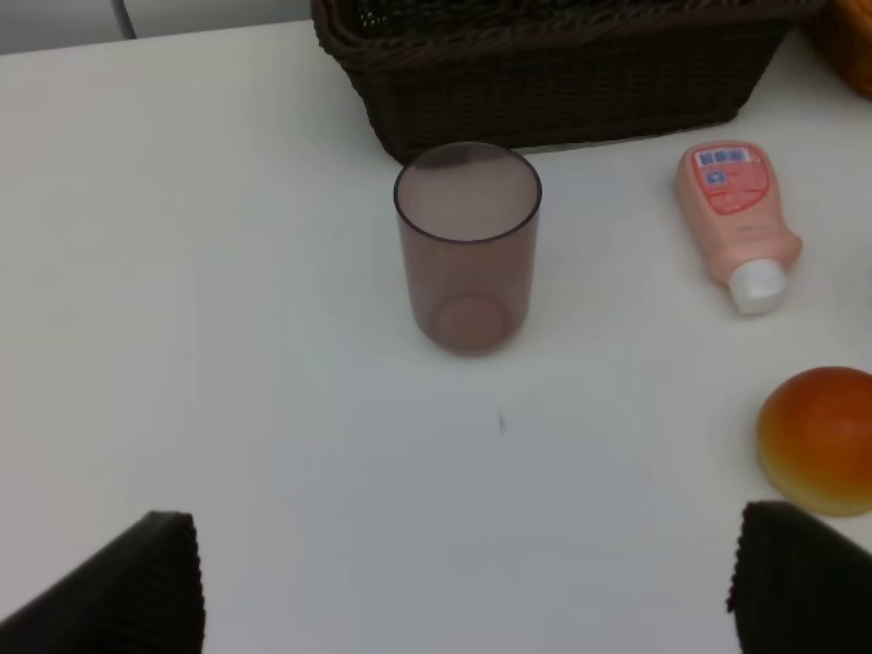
Input: If you walked around to the far side and faced the camera, would the red-orange fruit located at (x=822, y=438) be on your left or right relative to the mauve cup?
Output: left
Input: Suppose someone mistakenly exchanged the positions of the mauve cup and the red-orange fruit located at (x=822, y=438). Would the red-orange fruit located at (x=822, y=438) end up on the left or right of the mauve cup from this camera's view?
Output: left
Input: Assuming grippers parked at each side edge of the image and the closer one picks things up, will the right gripper pick up the pink tube?
Output: yes
